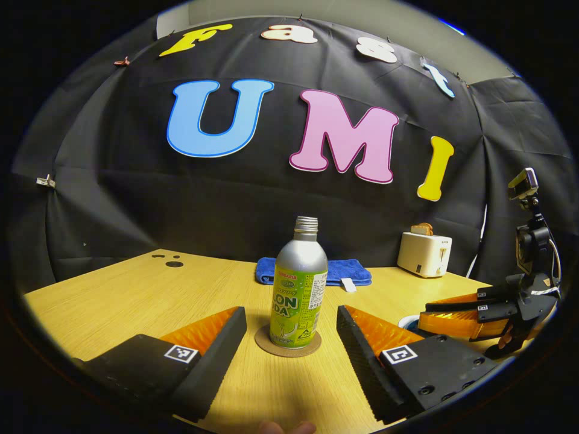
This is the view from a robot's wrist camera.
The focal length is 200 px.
The distance between the lens and pixel 290,349 is 0.202 m.
From where the picture was taken, pixel 240,327 is about 0.119 m away.
Relative to the camera, pixel 136,237 sits at a depth of 0.570 m.
Of the pair pixel 236,320 and pixel 212,235, the one farther out is pixel 212,235.
Straight-line distance, pixel 154,129 to pixel 290,349: 0.804 m.
The distance between the lens and pixel 257,90 is 0.504 m.
